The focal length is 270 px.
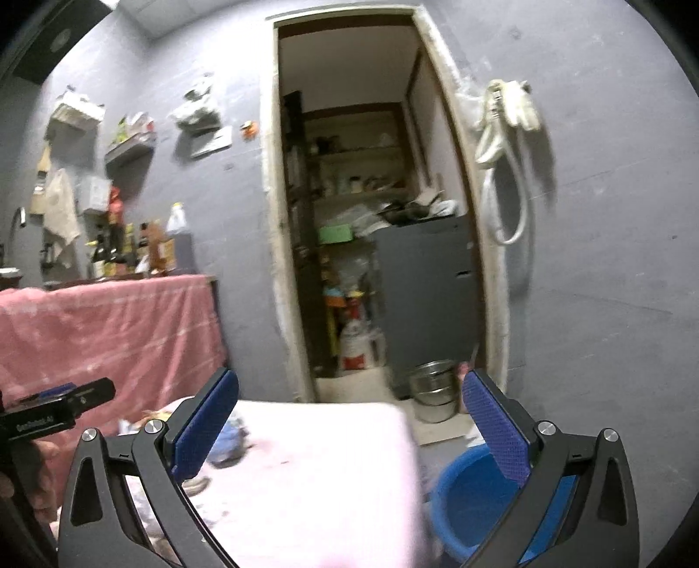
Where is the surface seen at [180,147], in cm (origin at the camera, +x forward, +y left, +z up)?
(79.4, 65.5, 56.5)

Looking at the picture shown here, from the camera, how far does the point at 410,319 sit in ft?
3.941

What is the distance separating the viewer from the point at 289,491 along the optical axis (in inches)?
8.60

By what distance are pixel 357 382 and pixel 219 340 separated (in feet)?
3.310

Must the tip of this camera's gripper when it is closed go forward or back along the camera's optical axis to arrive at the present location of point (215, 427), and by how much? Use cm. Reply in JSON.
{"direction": "back", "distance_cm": 4.8}

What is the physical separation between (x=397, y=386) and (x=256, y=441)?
102.5cm

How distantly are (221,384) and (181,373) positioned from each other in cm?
60.6

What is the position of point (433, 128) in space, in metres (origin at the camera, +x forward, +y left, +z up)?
(1.462, -0.569, 1.069)

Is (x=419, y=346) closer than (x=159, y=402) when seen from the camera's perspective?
No

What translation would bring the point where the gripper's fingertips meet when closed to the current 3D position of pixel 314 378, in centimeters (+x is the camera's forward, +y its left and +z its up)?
(86.5, 12.6, -29.8)

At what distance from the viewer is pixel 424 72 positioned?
4.158 ft

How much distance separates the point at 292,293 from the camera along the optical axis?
86.7 cm

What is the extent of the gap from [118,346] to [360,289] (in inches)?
62.18

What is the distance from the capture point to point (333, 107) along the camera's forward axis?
1.925m

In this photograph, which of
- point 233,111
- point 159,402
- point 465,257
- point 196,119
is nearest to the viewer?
point 159,402

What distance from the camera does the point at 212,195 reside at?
0.812 m

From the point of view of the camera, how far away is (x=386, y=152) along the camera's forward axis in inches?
79.32

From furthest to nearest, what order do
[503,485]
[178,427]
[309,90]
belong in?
[309,90], [503,485], [178,427]

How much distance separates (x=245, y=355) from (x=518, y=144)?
1.173 m

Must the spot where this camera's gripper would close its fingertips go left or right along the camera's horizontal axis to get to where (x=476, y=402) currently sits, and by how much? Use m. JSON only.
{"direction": "right", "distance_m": 0.051}

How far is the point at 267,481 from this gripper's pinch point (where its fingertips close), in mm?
225

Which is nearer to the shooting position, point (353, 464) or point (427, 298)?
point (353, 464)

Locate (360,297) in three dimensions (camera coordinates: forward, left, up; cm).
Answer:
(184.0, -9.1, -4.5)

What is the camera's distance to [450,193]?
146.8cm

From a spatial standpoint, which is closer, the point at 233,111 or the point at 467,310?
the point at 233,111

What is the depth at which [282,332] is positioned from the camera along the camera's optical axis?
2.797ft

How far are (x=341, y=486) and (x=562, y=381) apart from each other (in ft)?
2.492
